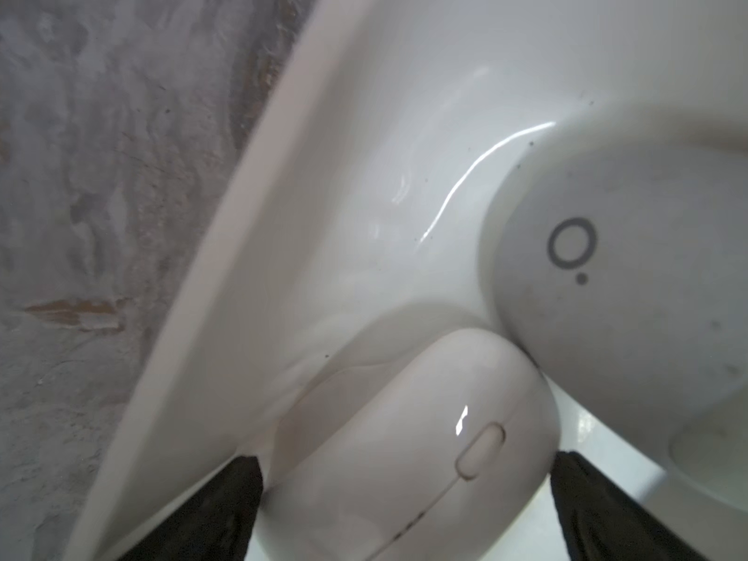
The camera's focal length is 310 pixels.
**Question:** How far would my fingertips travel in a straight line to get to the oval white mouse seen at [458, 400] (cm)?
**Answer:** about 2.6 centimeters

